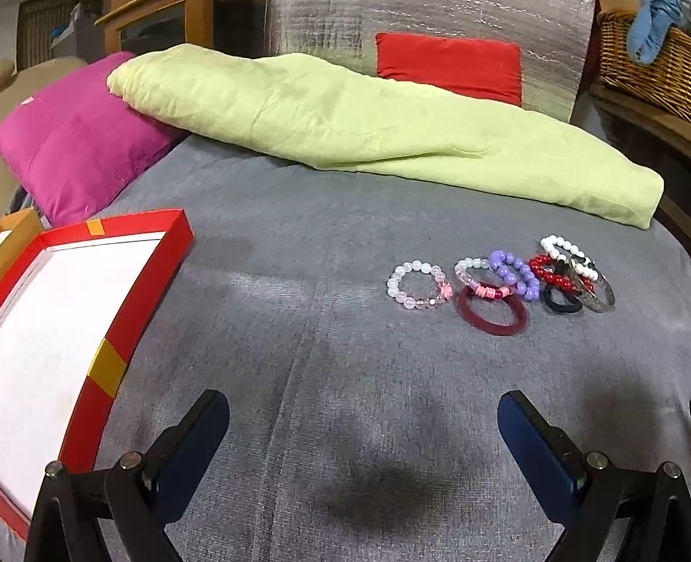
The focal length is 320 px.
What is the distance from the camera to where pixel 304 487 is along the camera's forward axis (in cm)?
12.4

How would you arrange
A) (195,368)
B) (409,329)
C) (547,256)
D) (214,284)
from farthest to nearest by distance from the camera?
(547,256), (214,284), (409,329), (195,368)

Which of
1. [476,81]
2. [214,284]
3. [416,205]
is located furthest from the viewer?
[476,81]

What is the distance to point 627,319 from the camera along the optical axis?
20.3 cm

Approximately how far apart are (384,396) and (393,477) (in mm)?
46

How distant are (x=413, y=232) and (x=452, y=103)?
27.7 centimetres

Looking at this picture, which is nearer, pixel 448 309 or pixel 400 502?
pixel 400 502

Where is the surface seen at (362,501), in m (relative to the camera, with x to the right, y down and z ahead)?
(0.007, 0.100, 0.119)

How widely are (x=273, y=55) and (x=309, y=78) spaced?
56.7 centimetres

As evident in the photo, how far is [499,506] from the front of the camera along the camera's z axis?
11.1 cm

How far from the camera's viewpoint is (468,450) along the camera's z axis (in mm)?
135

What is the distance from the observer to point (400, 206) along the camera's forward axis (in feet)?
1.031

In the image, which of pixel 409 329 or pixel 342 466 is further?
pixel 409 329

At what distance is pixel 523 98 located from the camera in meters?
0.711

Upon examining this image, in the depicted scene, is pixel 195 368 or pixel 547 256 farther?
pixel 547 256

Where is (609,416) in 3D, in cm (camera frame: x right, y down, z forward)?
(17.2, 8.6, 13.7)

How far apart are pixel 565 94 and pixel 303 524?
1100mm

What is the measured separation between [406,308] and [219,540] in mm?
180

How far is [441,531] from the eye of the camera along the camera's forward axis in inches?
4.15

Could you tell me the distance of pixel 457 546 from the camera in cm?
9.9

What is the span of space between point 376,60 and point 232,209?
0.755 metres

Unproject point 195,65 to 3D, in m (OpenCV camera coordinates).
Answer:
(-0.212, -0.304, 0.331)

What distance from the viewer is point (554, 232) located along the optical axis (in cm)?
29.9
